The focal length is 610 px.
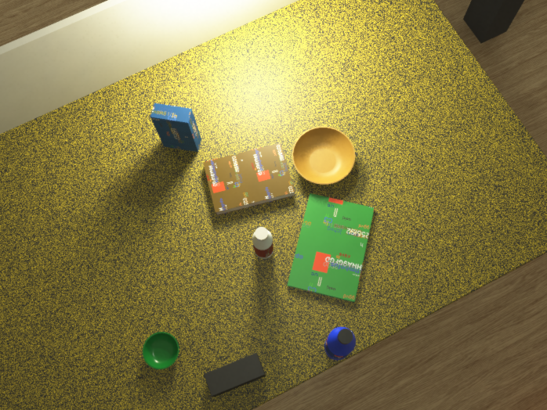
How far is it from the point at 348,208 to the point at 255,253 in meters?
0.260

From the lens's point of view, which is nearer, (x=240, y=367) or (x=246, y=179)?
(x=240, y=367)

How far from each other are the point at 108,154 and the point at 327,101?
1.973ft

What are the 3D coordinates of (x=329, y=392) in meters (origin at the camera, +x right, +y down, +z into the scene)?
(0.207, 0.693, 2.262)

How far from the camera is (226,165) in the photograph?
1569 mm

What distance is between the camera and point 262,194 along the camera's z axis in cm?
154.2

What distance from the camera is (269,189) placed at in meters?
1.545

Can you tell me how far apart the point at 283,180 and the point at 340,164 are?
15.8 centimetres

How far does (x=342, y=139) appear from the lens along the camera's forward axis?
1583mm

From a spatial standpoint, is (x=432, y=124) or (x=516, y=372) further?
(x=516, y=372)

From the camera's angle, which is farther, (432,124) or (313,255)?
(432,124)

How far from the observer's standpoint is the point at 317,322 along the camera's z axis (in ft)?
4.806

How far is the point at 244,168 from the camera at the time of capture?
5.135ft

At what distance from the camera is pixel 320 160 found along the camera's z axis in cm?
159.4

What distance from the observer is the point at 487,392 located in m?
2.249

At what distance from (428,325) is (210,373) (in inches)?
47.58

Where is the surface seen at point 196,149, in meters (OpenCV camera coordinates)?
(-0.202, -0.145, 1.600)
